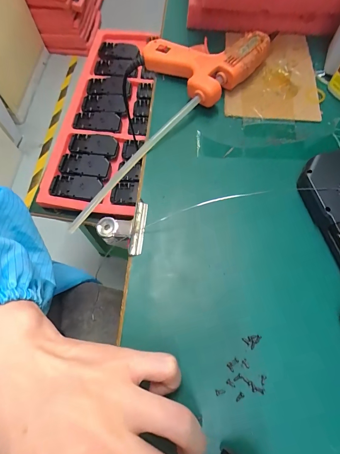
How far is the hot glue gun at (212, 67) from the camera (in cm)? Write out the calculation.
Opposite edges: (142, 59), (269, 49)
Physical size ≈ 14.4 cm
Size in the image = √((269 − 142)² + (59 − 49)²) = 127 px
Focal length ≈ 270 px
Depth = focal length × physical size ÷ size in the image = 270 × 14.4 ÷ 127 = 30.6 cm
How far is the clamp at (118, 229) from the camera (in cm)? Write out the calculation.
Opposite edges: (137, 202), (137, 255)
Physical size ≈ 4.9 cm
Size in the image = 255 − 202 = 53 px
Depth = focal length × physical size ÷ size in the image = 270 × 4.9 ÷ 53 = 25.0 cm
